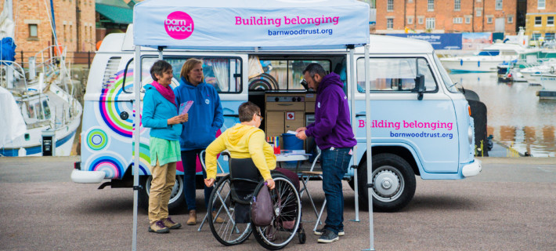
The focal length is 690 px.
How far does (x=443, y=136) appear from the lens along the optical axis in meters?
8.81

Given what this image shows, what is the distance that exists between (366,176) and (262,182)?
8.93 feet

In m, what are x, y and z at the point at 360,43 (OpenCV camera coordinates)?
(0.80, -0.80, 6.68)

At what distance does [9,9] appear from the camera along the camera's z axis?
24.6m

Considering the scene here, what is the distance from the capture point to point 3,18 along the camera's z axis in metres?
24.6

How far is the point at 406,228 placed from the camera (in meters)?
7.90

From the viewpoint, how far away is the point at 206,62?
8812 mm

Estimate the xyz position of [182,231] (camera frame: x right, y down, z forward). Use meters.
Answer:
(-1.08, 1.19, 7.70)

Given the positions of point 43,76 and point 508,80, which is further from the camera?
point 508,80

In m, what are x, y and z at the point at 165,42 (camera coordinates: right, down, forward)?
(-1.07, -0.79, 6.55)

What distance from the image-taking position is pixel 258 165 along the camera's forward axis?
655 centimetres

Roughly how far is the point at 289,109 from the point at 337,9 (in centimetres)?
284

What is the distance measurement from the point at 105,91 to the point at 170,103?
4.80 ft

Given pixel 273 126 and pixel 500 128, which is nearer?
pixel 273 126

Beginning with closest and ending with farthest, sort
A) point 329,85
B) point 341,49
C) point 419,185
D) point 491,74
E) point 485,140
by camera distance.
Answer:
point 329,85, point 341,49, point 419,185, point 485,140, point 491,74

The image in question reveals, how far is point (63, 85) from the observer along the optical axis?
3064 cm

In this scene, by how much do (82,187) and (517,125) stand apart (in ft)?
79.8

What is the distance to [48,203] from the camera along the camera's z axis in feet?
32.0

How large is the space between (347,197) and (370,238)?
11.6 ft

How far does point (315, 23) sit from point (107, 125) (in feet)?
10.6

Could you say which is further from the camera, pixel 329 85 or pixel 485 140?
pixel 485 140

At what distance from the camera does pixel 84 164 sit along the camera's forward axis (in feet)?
28.0

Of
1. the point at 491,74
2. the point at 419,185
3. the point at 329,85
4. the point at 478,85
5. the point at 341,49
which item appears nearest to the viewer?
the point at 329,85
